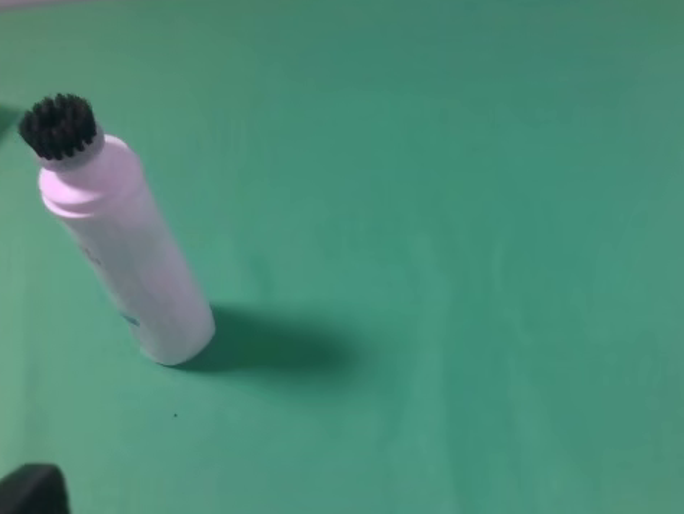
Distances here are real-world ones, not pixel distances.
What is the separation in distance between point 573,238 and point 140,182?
0.21 m

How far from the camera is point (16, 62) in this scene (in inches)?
24.06

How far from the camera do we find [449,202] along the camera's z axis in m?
0.46

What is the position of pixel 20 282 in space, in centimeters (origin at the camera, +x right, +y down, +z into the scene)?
(-17.1, 1.4, 47.4)

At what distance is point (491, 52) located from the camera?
536mm

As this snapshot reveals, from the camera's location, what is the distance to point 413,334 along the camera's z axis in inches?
16.02

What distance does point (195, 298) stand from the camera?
0.41 metres

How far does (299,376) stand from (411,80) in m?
0.22

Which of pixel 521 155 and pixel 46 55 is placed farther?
pixel 46 55

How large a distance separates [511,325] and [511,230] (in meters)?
0.06

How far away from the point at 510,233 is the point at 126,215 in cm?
19.2

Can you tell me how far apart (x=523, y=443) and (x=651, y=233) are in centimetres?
13.4

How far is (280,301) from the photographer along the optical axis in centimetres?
43.5

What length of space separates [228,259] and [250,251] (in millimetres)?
12

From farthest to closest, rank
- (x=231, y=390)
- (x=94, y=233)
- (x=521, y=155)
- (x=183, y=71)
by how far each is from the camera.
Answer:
(x=183, y=71), (x=521, y=155), (x=231, y=390), (x=94, y=233)

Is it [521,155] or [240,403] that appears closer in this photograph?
[240,403]

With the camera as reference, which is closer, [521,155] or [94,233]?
[94,233]

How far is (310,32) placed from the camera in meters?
0.58

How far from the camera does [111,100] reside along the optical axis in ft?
1.86

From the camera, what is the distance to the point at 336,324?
0.42 meters

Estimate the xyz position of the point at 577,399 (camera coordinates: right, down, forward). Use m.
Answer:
(0.101, 0.061, 0.370)

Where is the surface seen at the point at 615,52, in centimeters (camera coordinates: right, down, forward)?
(16.3, -12.1, 51.9)

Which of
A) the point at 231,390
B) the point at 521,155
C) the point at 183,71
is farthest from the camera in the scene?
the point at 183,71
